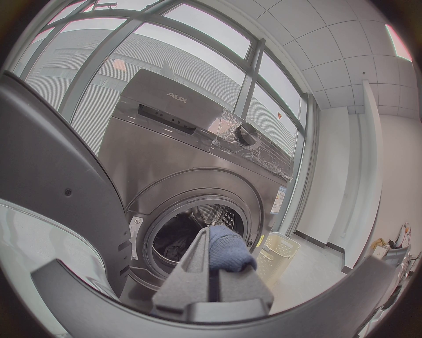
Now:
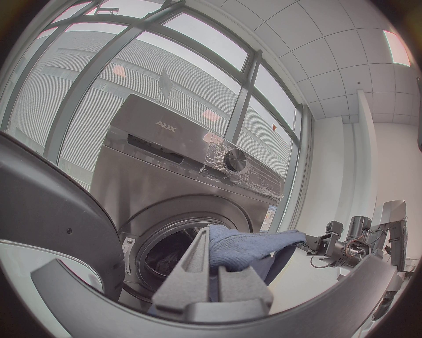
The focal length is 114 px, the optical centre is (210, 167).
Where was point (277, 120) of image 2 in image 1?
[282, 109]
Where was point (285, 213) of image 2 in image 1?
[291, 203]
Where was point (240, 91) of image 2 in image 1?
[244, 79]
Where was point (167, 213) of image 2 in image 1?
[178, 188]
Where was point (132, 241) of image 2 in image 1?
[140, 220]
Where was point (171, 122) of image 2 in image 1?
[182, 94]
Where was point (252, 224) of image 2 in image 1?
[263, 205]
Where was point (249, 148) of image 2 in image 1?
hidden
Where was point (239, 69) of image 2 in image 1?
[243, 57]
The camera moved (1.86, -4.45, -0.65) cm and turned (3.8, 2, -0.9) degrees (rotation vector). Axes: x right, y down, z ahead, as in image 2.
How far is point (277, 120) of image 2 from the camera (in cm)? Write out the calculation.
In image 1: (282, 109)
Lens distortion: too large to triangulate
Depth ≈ 165.2 cm
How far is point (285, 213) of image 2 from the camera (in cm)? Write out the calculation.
In image 1: (291, 203)
Lens distortion: too large to triangulate
Depth ≈ 172.8 cm
